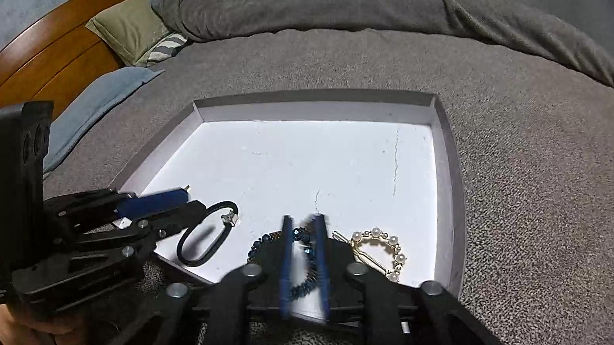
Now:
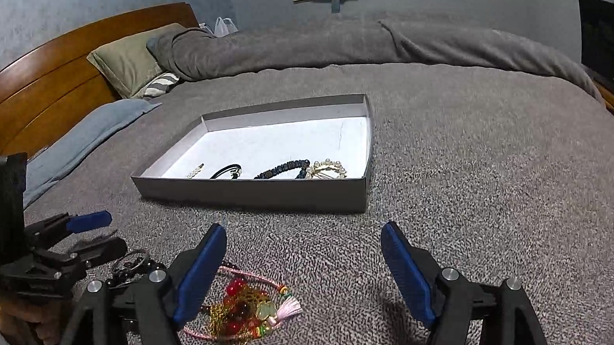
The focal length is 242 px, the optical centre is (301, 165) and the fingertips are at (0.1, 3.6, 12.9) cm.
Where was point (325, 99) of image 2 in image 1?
[371, 93]
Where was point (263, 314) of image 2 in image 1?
out of view
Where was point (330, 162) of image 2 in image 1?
[380, 233]
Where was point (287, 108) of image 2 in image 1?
[313, 100]
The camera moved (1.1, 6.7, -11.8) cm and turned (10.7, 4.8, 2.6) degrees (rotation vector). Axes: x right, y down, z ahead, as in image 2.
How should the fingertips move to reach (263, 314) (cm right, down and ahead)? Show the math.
Match in image 1: out of view, so can't triangulate
Depth by eye ~ 12.3 cm
Right of the camera ~ -2.2 cm
Down from the camera ~ 8.9 cm
From the fingertips = (right, down, depth) - fingertips = (-2.2, 8.9, 12.3) - (0.1, 3.6, 12.9) = (-2.3, 5.3, -0.6) cm
Is that point where the fingertips would close? no
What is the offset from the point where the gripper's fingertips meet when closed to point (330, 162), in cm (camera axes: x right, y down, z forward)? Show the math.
Match in image 1: (380, 233)
Lens distortion: small
Corrected for the turn = (380, 233) rotated by (-10.7, -4.8, -2.6) degrees = (367, 279)
Parallax in y = 279 - 162 = 117 px
Pixels from centre = 279 - 165 = 114 px
Depth = (focal length * move down - pixels from centre * move ahead) / parallax = (242 * 6.7 - 114 * (-11.8)) / 117 = (1621.4 - (-1345.2)) / 117 = 2966.6 / 117 = 25.4 cm
Right of the camera = (x - centre x) * depth / focal length = (330 - 301) * 25.4 / 242 = 3.0 cm
Down from the camera = (y - centre y) * depth / focal length = (162 - 165) * 25.4 / 242 = -0.3 cm
From the fingertips = (right, down, depth) - fingertips = (3.0, -0.3, 25.4) - (0.1, 3.6, 12.9) = (2.9, -3.9, 12.5) cm
Is that point where the fingertips would close? no
